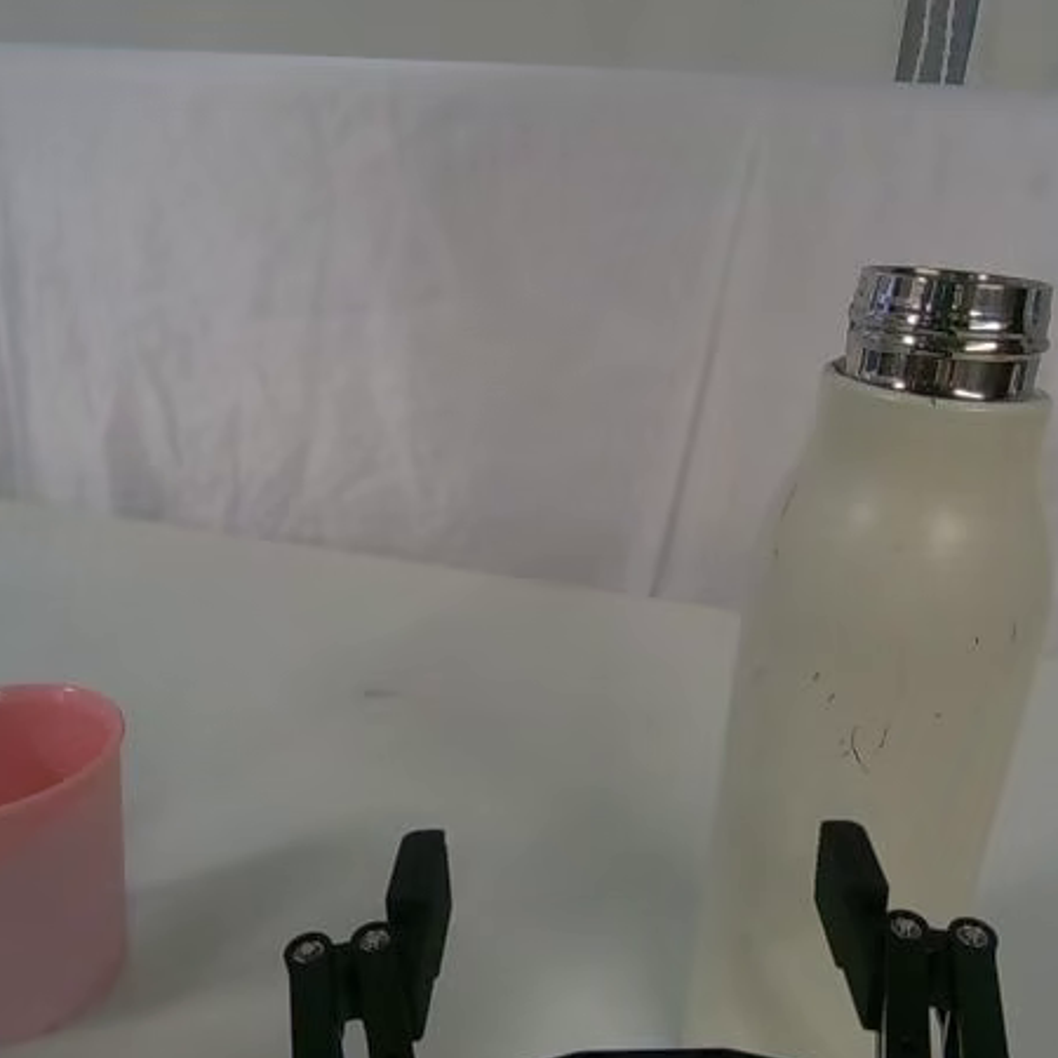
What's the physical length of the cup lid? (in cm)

3.8

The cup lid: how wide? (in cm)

2.4

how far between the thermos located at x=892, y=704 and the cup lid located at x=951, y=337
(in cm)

7.5

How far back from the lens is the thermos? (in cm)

19.4

